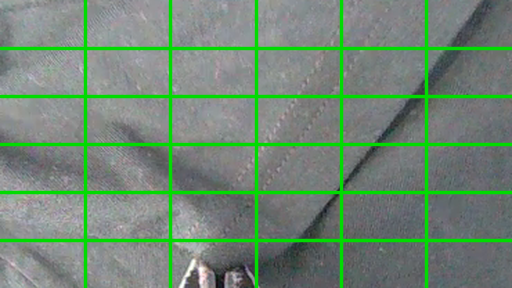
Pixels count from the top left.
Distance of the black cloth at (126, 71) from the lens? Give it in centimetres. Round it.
14
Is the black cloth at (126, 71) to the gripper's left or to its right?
left
